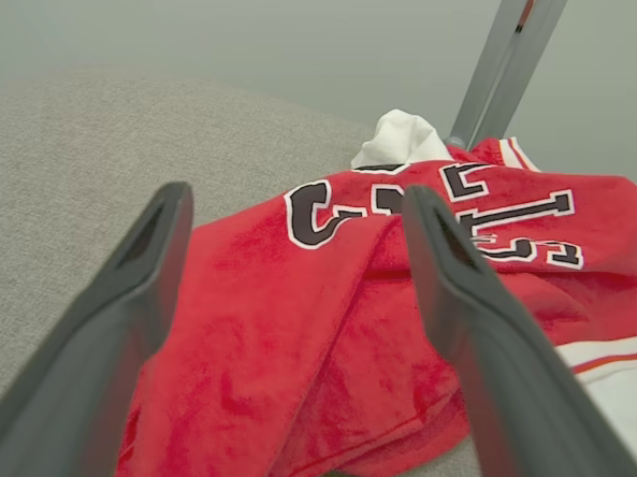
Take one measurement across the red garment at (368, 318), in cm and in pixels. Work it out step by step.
Real size ≈ 13.0 cm
Edge pixels: (314, 183), (426, 461)
Apparent size = √((426 − 314)² + (461 − 183)²) = 300 px
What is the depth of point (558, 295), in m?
0.238
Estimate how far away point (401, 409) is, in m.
0.194
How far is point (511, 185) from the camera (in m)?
0.274
